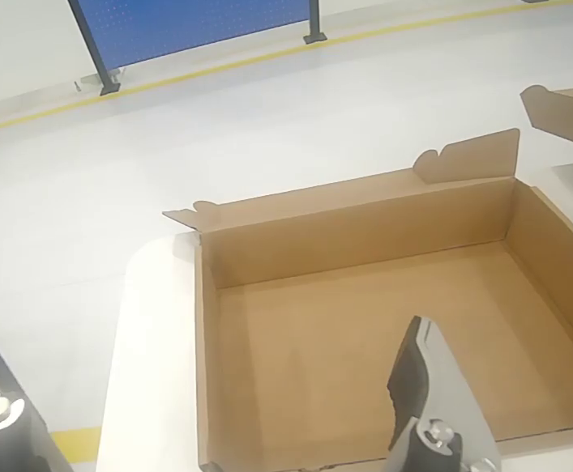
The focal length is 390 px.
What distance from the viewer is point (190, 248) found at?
0.469 m

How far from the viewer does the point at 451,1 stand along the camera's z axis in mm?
2963

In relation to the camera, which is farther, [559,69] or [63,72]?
[63,72]

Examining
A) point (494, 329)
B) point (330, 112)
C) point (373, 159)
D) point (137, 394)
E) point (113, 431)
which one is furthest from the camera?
point (330, 112)

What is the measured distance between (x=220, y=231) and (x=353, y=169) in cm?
145.6

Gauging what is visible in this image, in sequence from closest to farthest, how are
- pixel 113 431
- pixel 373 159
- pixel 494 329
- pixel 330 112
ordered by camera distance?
pixel 113 431 < pixel 494 329 < pixel 373 159 < pixel 330 112

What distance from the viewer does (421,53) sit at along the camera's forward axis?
254.3cm

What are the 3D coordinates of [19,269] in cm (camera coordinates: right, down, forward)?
(-114.9, 12.4, 151.0)

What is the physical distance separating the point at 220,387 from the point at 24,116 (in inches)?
126.46

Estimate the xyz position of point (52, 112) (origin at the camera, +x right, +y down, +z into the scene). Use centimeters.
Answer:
(-167.1, -90.5, 270.0)

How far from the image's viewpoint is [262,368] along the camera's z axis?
33.8cm

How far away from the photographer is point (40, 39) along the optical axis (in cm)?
253.8

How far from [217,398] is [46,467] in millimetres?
238

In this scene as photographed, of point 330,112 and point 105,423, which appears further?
point 330,112

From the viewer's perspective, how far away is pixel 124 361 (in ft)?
1.153

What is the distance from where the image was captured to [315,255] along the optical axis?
411 mm

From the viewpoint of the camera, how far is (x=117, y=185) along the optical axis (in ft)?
6.228

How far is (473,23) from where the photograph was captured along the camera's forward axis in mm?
2794

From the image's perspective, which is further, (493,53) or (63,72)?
(63,72)

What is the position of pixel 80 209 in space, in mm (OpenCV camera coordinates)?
(-988, -143, 1787)

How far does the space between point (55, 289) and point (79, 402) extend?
55.0cm

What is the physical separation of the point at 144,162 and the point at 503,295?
194.3cm

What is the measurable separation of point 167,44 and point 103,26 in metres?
0.428
